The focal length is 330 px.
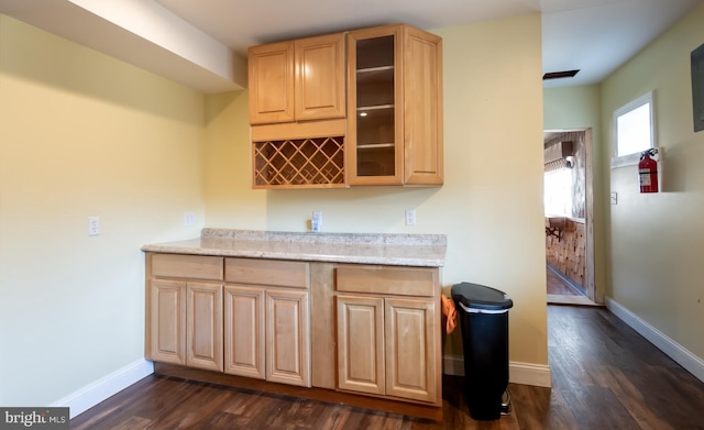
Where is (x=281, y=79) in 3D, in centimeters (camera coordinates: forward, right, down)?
(232, -50, -95)

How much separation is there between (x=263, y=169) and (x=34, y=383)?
5.72 ft

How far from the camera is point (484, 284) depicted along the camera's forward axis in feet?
7.50

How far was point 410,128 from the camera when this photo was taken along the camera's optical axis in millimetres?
2096

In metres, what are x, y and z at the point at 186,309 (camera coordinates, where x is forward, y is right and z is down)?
(2.23, -1.11, 0.64)

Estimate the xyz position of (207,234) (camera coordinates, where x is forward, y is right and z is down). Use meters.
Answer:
(2.87, -1.25, 0.17)

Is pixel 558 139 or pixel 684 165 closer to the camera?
pixel 684 165

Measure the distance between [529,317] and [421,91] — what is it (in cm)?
166

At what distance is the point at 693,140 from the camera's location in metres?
2.27

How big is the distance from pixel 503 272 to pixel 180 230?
2.46m

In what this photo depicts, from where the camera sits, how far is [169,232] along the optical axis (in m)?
2.58

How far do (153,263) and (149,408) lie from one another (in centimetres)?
91

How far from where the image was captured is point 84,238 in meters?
2.00

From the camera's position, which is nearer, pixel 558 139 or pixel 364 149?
pixel 364 149

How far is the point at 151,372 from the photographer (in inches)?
94.0

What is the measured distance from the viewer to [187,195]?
8.97 feet

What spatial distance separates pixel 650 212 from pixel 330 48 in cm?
292

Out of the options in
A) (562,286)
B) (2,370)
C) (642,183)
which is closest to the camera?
(2,370)

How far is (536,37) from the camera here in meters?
2.17

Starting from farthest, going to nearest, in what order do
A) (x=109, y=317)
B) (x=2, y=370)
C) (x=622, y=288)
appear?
1. (x=622, y=288)
2. (x=109, y=317)
3. (x=2, y=370)

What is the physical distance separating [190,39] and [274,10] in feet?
2.02

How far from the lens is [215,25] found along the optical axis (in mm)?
2213

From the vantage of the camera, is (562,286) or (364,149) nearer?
(364,149)
